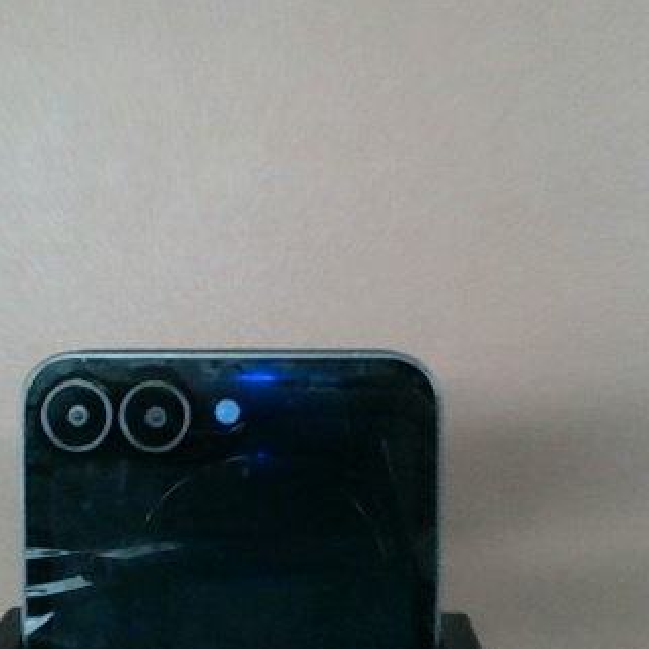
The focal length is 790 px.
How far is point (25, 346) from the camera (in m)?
0.219
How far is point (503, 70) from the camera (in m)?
0.222
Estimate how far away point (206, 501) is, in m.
0.137
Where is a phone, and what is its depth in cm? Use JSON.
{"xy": [234, 542], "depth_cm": 13.7}
